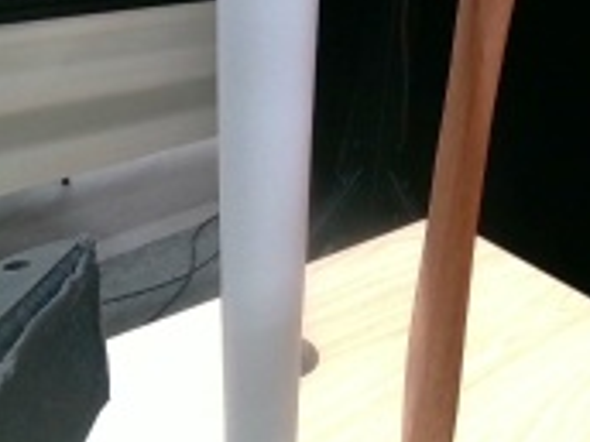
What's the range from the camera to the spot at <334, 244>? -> 168.3 cm
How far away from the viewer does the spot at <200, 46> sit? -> 176.2 cm
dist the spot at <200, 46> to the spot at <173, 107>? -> 15.8 cm
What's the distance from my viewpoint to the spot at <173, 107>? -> 177.2 cm
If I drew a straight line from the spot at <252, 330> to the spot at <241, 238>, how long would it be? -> 2.4 cm
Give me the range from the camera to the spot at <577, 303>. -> 60.2 cm
